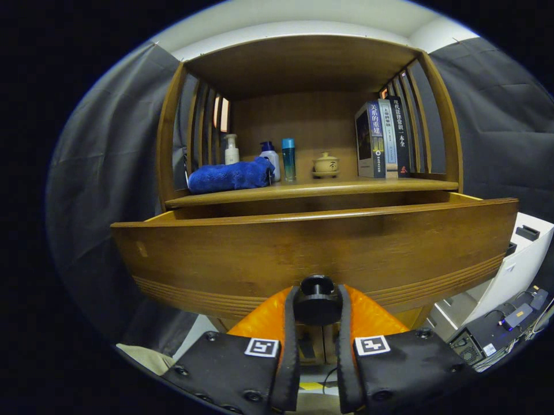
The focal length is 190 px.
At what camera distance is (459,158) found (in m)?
0.21

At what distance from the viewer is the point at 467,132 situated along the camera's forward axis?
655 millimetres

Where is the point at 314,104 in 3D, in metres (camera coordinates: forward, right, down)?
(0.592, 0.115, -0.442)

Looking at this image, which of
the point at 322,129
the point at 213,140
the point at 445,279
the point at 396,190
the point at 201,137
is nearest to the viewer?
the point at 445,279

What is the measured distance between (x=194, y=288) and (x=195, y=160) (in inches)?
14.93

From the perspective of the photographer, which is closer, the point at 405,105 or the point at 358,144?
the point at 405,105

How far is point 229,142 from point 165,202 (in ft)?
1.14

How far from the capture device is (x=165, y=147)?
1.036ft

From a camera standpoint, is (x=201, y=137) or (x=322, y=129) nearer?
(x=201, y=137)

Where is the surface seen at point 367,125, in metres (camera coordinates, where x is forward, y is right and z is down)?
(0.447, 0.242, -0.274)

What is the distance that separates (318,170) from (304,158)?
0.342 ft

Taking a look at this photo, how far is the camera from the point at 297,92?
59.2 centimetres

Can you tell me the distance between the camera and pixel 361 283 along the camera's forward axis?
146mm

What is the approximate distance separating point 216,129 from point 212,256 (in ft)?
1.72

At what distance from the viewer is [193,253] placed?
0.17 m

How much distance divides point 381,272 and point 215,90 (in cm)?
67.3

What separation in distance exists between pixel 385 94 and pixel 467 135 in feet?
2.85

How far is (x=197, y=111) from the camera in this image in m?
0.42

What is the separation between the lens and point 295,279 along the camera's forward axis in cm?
15.5

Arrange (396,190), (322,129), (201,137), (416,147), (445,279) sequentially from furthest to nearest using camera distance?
1. (322,129)
2. (201,137)
3. (416,147)
4. (396,190)
5. (445,279)

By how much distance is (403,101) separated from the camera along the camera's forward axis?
1.206ft

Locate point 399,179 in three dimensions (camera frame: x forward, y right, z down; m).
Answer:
(0.362, 0.273, -0.078)

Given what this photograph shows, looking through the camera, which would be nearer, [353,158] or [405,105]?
[405,105]
